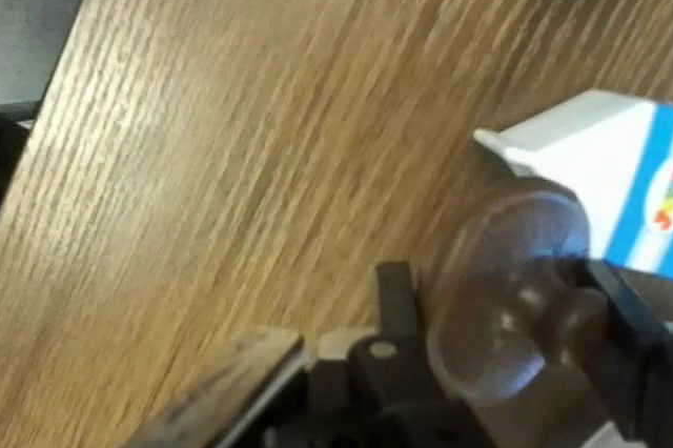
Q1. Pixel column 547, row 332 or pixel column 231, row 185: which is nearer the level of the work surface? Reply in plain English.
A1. The one that's lower is pixel column 231, row 185.

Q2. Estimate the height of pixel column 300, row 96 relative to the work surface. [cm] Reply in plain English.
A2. Relative to the work surface, the height of pixel column 300, row 96 is 0.0 cm.

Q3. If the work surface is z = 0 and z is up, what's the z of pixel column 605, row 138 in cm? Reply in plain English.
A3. Measured up from the work surface, pixel column 605, row 138 is at 4.6 cm.

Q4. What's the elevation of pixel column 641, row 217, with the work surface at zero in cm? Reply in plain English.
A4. Pixel column 641, row 217 is 4.7 cm above the work surface.

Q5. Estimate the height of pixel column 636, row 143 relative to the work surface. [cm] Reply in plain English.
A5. Relative to the work surface, the height of pixel column 636, row 143 is 4.6 cm.

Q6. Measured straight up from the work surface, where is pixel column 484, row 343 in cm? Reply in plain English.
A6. Pixel column 484, row 343 is 7.3 cm above the work surface.

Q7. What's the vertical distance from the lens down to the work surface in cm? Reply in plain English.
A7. The lens's height over the work surface is 21.8 cm.

